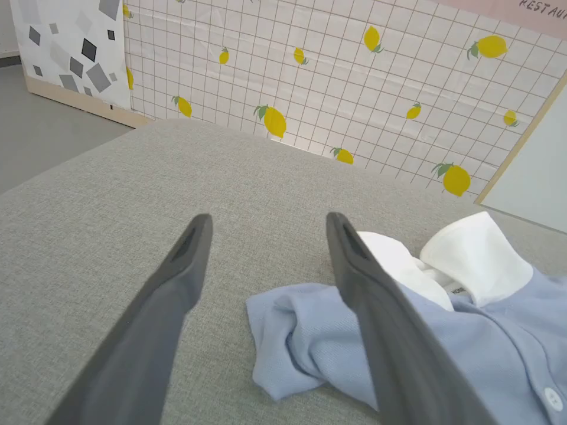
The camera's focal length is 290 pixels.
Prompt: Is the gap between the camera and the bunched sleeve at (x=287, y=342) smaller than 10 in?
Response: yep

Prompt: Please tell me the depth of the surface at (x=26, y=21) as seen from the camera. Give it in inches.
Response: 38.3 in

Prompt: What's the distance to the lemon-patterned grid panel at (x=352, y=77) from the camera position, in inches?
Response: 32.7 in

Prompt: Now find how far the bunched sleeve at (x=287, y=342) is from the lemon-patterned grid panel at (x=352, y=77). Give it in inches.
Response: 32.5 in

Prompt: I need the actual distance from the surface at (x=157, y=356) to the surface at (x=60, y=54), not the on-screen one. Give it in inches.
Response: 56.6 in

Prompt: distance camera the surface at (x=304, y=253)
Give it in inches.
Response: 10.3 in

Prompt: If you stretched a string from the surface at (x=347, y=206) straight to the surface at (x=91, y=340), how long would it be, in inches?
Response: 10.5 in

